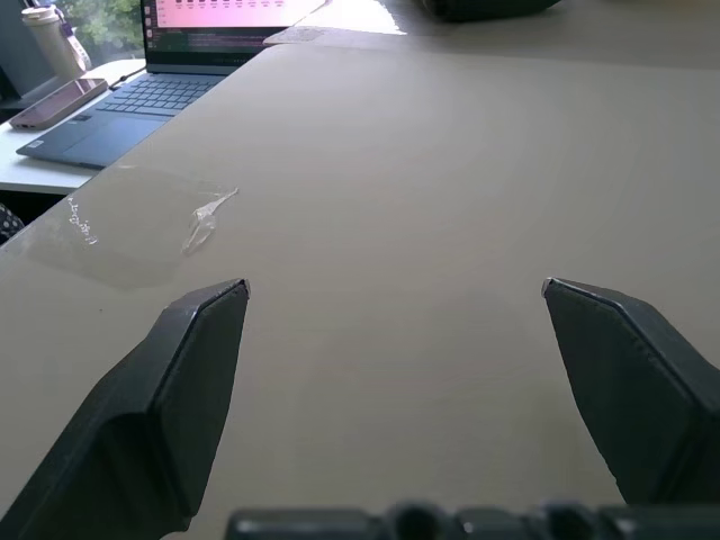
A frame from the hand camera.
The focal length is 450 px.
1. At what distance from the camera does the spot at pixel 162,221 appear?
0.199 metres
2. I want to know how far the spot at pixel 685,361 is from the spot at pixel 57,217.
0.244 metres
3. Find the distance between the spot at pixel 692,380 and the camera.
0.062 metres
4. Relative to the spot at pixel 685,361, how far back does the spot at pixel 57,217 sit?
0.145 metres
